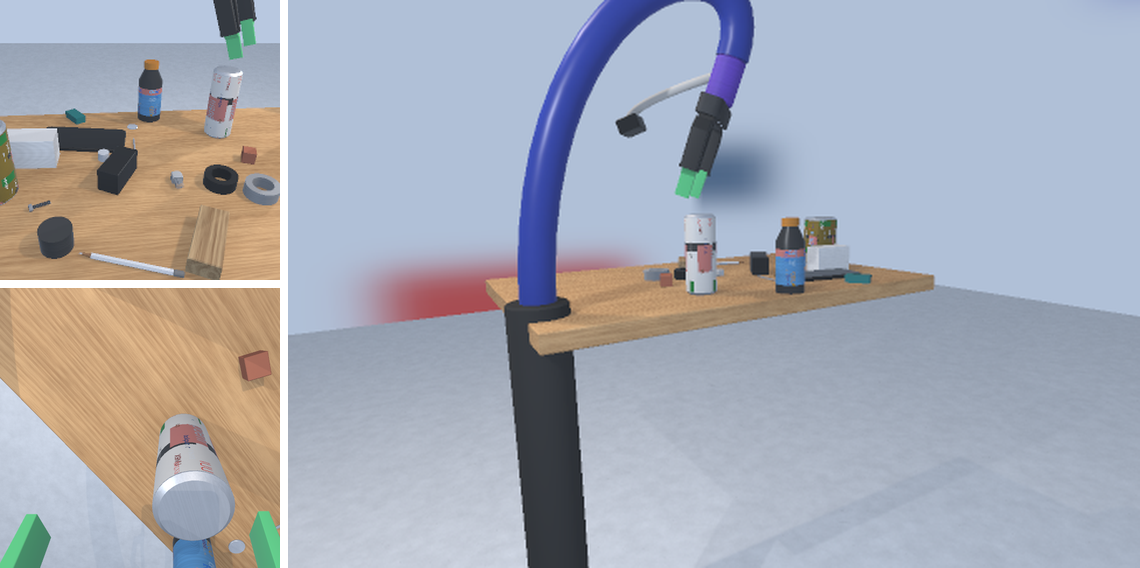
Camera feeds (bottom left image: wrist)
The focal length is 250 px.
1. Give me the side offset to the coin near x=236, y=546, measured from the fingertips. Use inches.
4.0 inches to the right
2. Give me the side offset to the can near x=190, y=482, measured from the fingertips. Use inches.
0.9 inches to the right
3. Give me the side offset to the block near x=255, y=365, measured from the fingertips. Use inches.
3.6 inches to the right
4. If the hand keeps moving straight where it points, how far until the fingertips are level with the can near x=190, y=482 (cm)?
3.0 centimeters
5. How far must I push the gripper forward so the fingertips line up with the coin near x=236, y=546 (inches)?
3.6 inches
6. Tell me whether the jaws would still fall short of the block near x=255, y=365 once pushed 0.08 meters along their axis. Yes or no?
Yes
